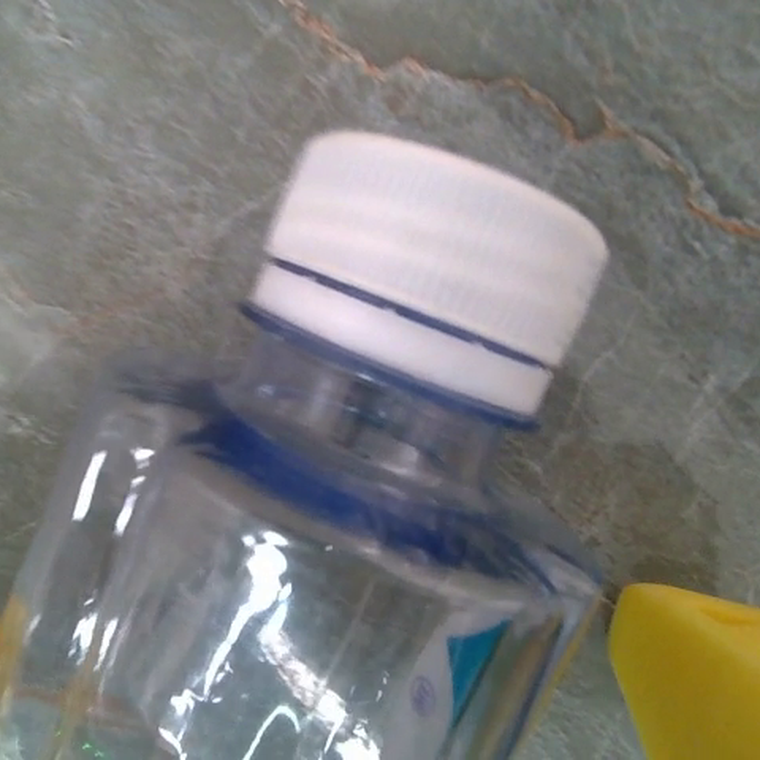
> What is the length of the white cap at its widest or tallest, whichever is longer? Give it in m.
0.046 m
> For a two-finger grasp, how wide is the white cap? Give it in m.
0.029 m
